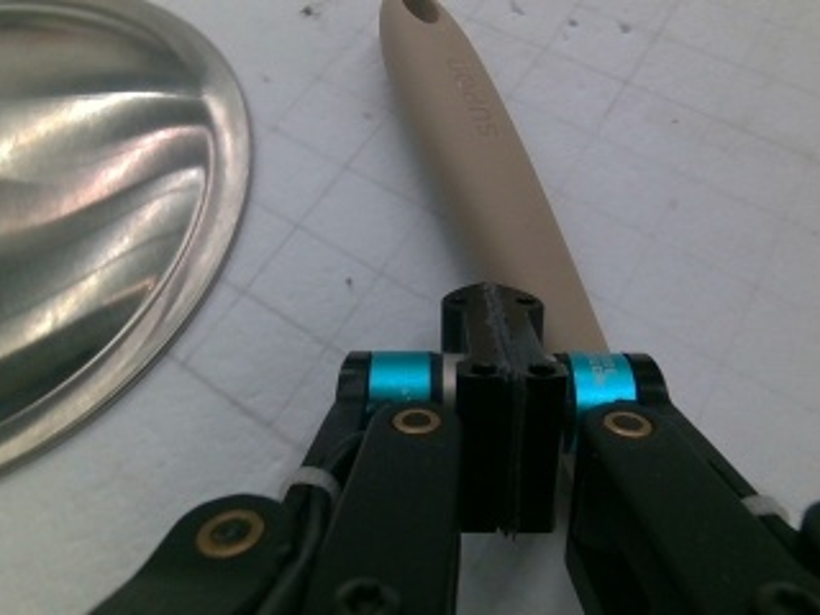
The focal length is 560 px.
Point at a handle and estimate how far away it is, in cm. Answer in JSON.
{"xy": [454, 108], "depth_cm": 10.5}
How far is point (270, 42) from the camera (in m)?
0.154
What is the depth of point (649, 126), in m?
0.137
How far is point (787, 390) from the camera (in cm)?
10.9
